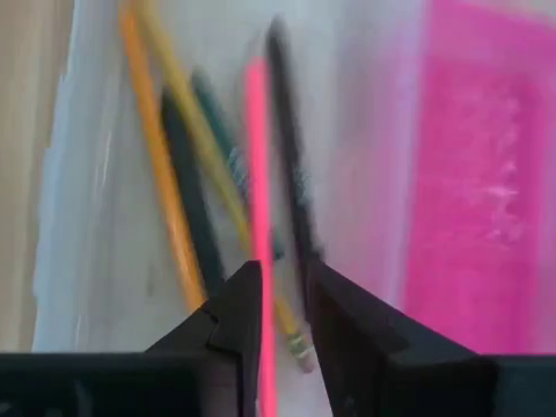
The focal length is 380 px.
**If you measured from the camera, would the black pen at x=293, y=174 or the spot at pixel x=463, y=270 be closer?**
The black pen at x=293, y=174, it seems.

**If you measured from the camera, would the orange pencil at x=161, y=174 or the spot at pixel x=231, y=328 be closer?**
The spot at pixel x=231, y=328, it seems.

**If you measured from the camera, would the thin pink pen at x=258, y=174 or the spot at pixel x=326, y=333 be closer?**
The spot at pixel x=326, y=333, it seems.

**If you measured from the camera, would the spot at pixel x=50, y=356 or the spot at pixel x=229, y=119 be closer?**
The spot at pixel x=50, y=356, it seems.

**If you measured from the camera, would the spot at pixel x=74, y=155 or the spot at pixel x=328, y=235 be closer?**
The spot at pixel x=74, y=155, it seems.

